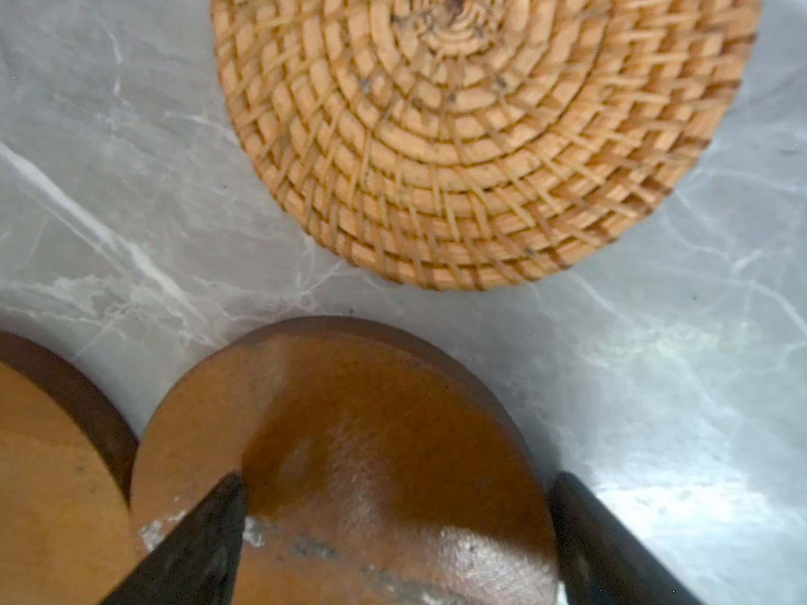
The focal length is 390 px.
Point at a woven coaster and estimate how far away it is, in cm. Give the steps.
Pixel: (482, 104)
Opposite edges: (229, 111), (724, 111)
Size in pixels = 724 - 229 = 495 px
Real size: about 10.1 cm
Distance = focal length * real size / size in pixels = 390 * 10.1 / 495 = 8.0 cm
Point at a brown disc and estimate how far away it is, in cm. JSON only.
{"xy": [367, 402], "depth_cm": 8.8}
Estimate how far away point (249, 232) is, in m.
0.10
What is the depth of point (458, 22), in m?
0.08
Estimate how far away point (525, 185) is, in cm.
8.1
